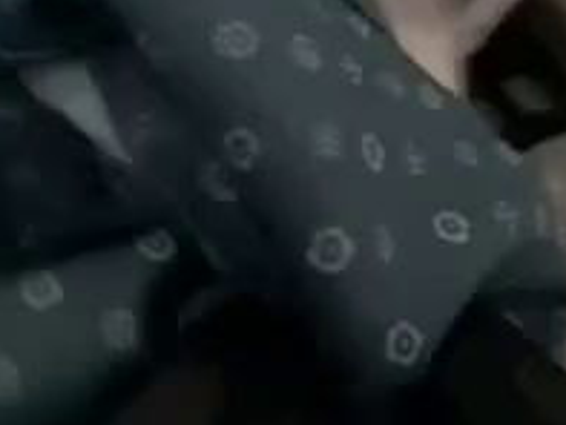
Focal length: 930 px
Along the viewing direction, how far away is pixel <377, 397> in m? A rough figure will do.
About 0.08 meters.

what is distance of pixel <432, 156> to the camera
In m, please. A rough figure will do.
About 0.09 meters.

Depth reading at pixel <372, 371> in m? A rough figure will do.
About 0.08 meters.

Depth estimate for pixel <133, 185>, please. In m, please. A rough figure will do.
About 0.10 meters.

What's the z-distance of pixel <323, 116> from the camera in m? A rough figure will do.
About 0.09 meters.

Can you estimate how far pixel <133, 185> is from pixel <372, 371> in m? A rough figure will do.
About 0.03 meters.

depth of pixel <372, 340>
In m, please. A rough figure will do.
About 0.08 meters.

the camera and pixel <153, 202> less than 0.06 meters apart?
Nope.

